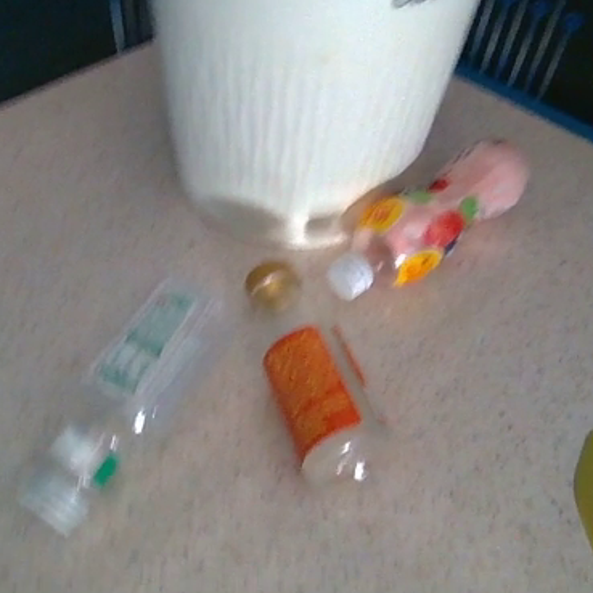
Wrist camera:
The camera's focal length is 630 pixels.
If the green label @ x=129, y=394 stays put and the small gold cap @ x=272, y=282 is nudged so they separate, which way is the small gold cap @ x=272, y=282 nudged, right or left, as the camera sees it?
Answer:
right
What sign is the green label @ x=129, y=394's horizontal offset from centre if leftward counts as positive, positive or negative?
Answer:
positive
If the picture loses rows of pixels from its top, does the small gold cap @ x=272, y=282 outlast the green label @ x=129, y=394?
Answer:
no
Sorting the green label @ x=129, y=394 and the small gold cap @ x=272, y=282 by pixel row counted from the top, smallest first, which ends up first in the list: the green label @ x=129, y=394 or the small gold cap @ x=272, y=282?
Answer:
the small gold cap
